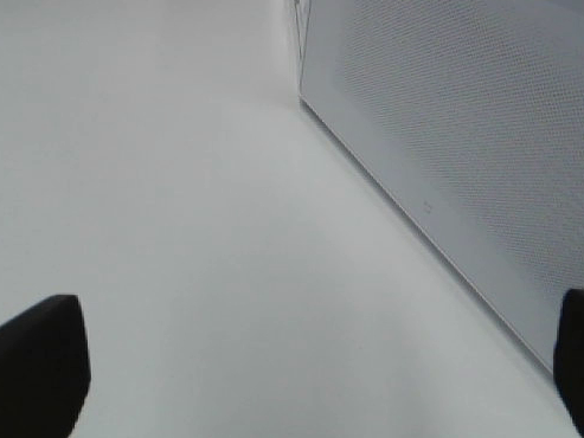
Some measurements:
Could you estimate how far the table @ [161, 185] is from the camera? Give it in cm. 47.1 cm
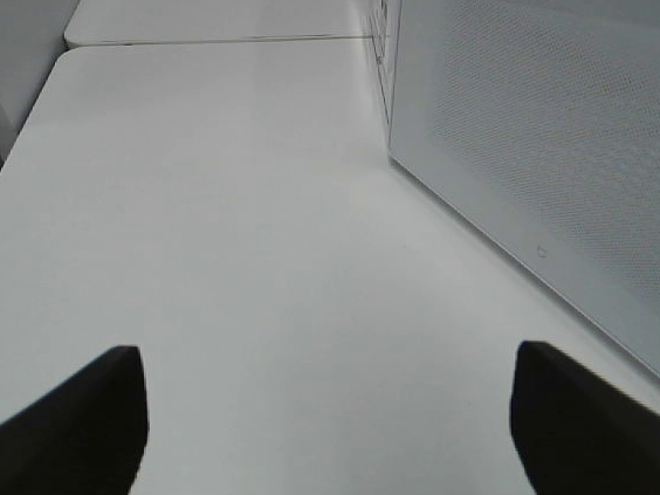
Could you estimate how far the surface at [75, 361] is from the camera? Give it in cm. 41.0 cm
